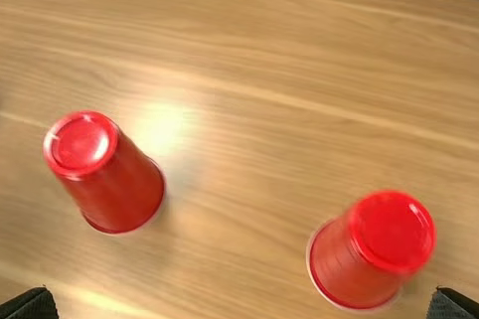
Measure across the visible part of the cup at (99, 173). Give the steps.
Actual span ≈ 7.0 cm
Edges: (69, 194), (137, 148)
Apparent span = √((137 − 69)² + (194 − 148)²) = 82 px
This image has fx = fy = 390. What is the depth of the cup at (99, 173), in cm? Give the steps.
Distance = focal length × actual span / apparent span = 390 × 7.0 / 82 = 33.3 cm
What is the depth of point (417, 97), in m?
0.457
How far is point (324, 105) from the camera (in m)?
0.457
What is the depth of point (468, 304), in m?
0.079
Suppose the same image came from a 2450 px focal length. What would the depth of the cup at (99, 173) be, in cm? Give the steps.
Distance = focal length × actual span / apparent span = 2450 × 7.0 / 82 = 209.1 cm
